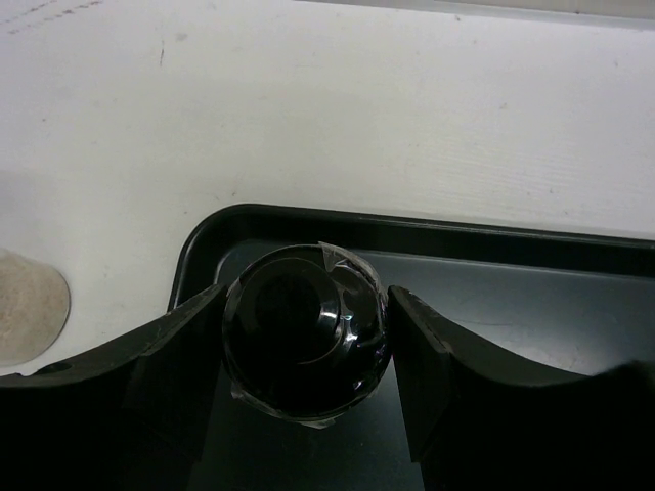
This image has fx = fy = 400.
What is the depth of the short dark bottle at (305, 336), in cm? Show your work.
Physical span: about 5.3 cm
Edge pixels: (297, 245), (313, 422)
Span in pixels = sqrt((313 - 297)^2 + (422 - 245)^2) = 178 px
Distance from the camera = focal length * physical span / span in pixels = 400 * 5.3 / 178 = 11.9 cm
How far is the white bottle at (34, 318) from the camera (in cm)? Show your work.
Physical span: about 5.7 cm
Edge pixels: (34, 261), (34, 357)
Span in pixels = 357 - 261 = 96 px
Distance from the camera = focal length * physical span / span in pixels = 400 * 5.7 / 96 = 23.8 cm
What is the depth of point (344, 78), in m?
0.29
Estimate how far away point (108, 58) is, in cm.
30.5
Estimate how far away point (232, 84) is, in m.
0.29
